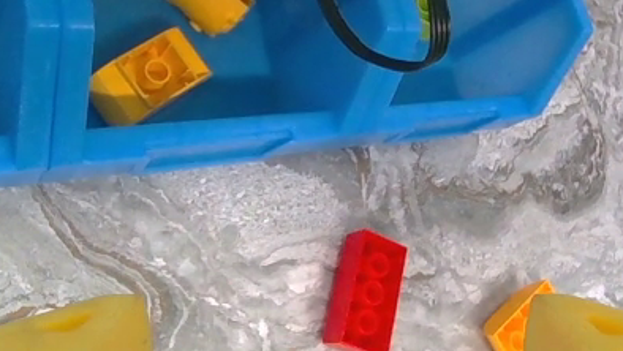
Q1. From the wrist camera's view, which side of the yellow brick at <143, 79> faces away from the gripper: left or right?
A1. left

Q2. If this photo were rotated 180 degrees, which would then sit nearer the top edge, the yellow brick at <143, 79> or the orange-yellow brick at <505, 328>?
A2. the orange-yellow brick

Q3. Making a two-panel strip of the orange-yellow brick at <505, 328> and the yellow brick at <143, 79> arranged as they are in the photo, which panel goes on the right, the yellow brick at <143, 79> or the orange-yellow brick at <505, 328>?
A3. the orange-yellow brick

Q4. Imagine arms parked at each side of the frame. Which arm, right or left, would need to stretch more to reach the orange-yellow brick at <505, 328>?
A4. left

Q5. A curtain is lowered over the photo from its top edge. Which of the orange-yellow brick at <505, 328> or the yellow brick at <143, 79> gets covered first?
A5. the yellow brick

